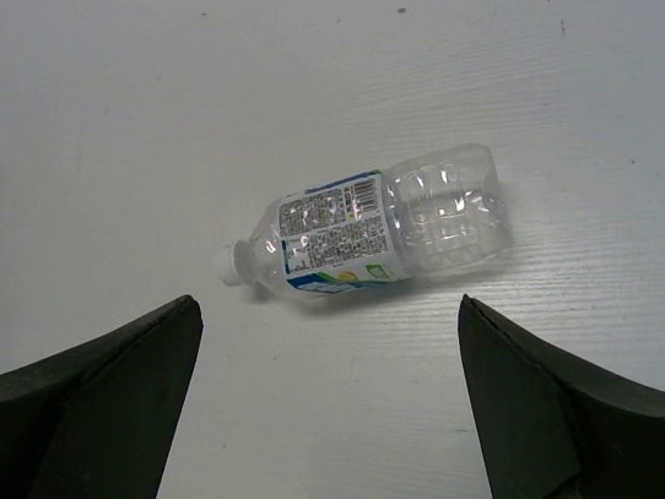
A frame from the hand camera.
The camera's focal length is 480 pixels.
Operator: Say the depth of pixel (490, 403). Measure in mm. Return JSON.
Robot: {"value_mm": 117}
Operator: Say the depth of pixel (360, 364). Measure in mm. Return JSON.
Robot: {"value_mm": 326}
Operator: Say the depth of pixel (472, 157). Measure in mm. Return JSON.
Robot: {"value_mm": 276}
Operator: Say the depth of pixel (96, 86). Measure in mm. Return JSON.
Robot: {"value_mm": 515}
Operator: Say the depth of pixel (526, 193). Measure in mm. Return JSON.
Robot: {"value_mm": 315}
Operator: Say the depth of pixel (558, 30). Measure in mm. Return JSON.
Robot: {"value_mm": 337}
